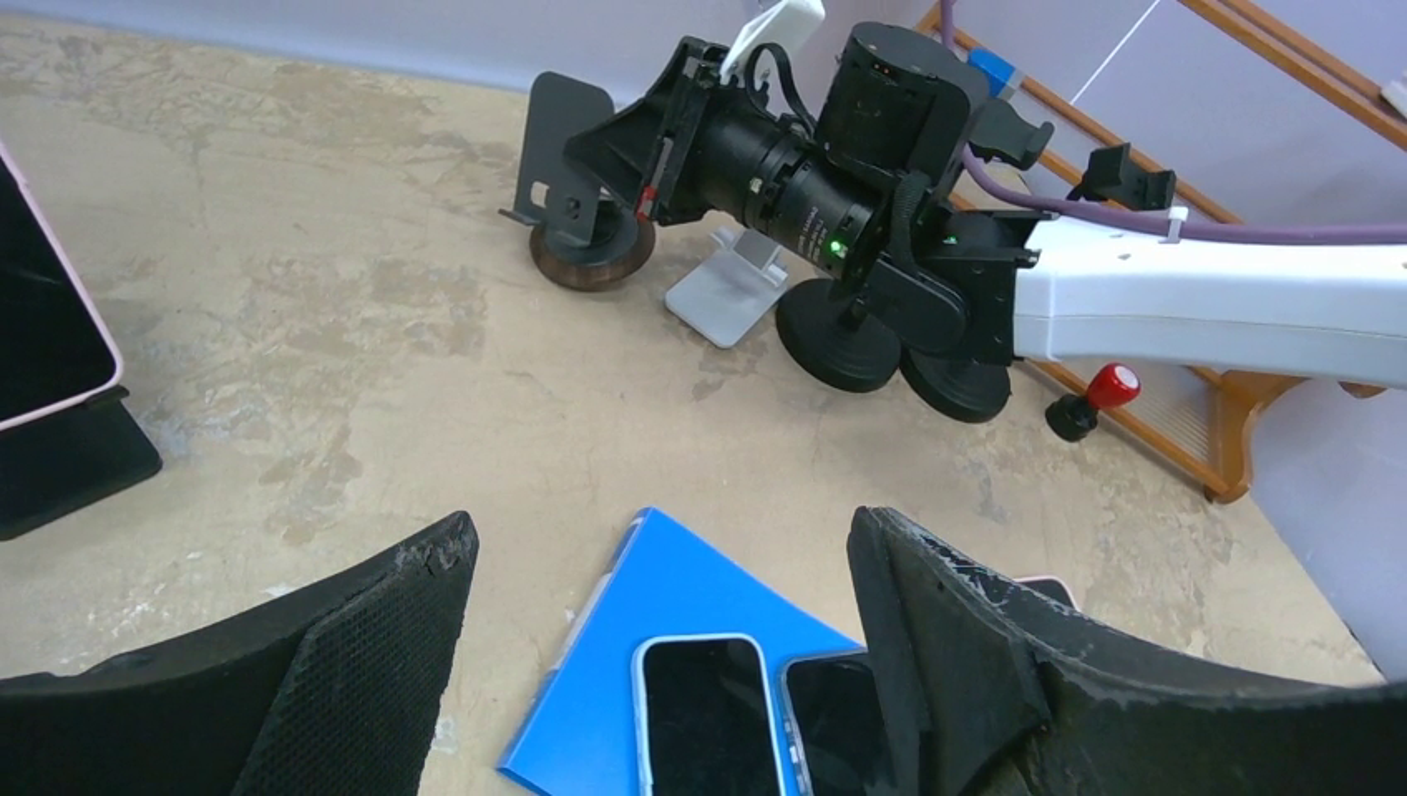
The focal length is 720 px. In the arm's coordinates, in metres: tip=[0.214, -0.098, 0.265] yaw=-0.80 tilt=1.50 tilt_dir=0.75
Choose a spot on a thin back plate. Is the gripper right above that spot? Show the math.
Thin back plate: at (561, 141)
Where the gripper would land: (512, 762)
Error right in the picture ≈ -0.041 m, ignoring height (the point only appears right of the landing spot because of the viewpoint)
Error up in the picture ≈ 0.349 m
Picture right, in the arm's axes = (cos(yaw), sin(yaw)) = (cos(-0.80), sin(-0.80)) = (0.697, -0.717)
Picture up, in the arm's axes = (-sin(yaw), cos(yaw)) = (0.717, 0.697)
Move = error right × picture right + error up × picture up = -0.041 × (0.697, -0.717) + 0.349 × (0.717, 0.697) = (0.222, 0.273) m
Goal = tip + move = (0.214, -0.098) + (0.222, 0.273) = (0.436, 0.175) m
Length of the move = √(0.222² + 0.273²) = 0.352 m
Lined up (within 0.02 m)? 0.352 ≥ 0.02, so no
